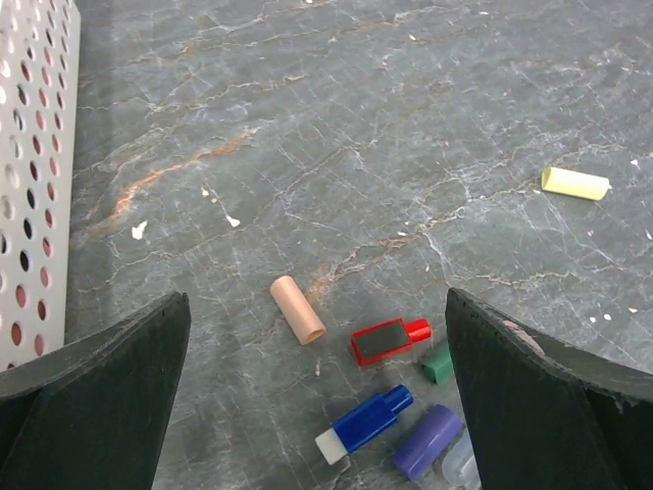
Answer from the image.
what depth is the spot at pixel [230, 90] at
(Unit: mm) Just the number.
268
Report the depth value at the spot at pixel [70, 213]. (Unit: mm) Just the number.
225
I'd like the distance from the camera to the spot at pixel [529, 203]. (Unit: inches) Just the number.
9.2
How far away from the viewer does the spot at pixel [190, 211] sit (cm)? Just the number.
22.7
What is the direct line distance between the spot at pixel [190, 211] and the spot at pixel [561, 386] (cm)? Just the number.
19.2
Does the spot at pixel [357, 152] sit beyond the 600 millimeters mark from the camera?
nope
